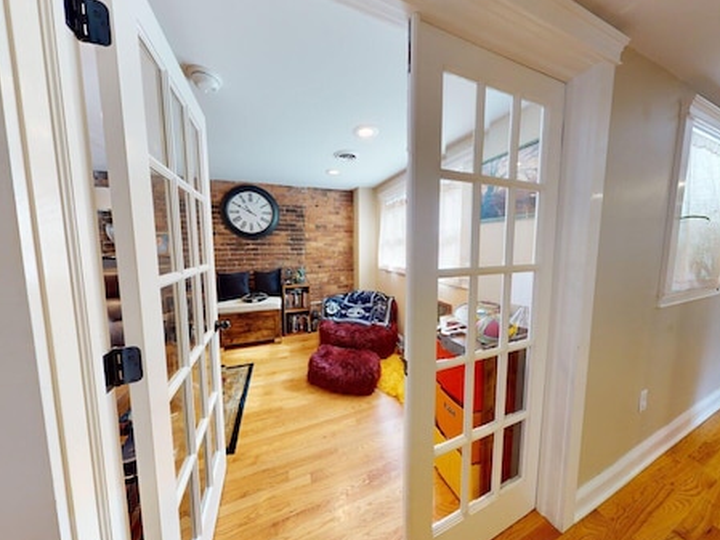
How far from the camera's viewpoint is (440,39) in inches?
32.4

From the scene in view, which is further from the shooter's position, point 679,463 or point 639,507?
point 679,463

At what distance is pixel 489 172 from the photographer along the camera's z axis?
4.03 feet

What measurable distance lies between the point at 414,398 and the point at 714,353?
243 cm

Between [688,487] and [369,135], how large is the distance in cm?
263

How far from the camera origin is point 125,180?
61 centimetres

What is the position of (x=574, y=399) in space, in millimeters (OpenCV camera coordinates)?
(867, 519, 1189)

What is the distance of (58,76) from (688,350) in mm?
2834

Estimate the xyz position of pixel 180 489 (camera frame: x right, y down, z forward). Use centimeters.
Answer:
(-57, 69, 94)

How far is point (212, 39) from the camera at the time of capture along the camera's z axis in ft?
3.57

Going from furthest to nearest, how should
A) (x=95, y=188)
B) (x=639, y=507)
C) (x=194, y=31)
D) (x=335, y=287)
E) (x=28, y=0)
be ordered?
(x=335, y=287), (x=639, y=507), (x=194, y=31), (x=95, y=188), (x=28, y=0)

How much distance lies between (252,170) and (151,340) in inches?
112

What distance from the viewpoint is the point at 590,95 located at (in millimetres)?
1047

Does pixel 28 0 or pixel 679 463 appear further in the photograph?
pixel 679 463

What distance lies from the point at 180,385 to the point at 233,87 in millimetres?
1367

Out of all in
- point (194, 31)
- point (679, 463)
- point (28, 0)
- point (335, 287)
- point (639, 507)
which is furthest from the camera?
point (335, 287)

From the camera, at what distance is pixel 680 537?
123 cm

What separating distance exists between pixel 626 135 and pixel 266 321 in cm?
348

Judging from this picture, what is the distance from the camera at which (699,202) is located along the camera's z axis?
1.55 meters

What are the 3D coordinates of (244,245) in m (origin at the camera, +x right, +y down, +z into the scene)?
(-1.55, -0.34, 3.91)

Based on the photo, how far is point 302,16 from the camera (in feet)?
3.24

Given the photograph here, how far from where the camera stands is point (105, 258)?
1.99 ft

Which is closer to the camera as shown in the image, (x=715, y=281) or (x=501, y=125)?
(x=501, y=125)
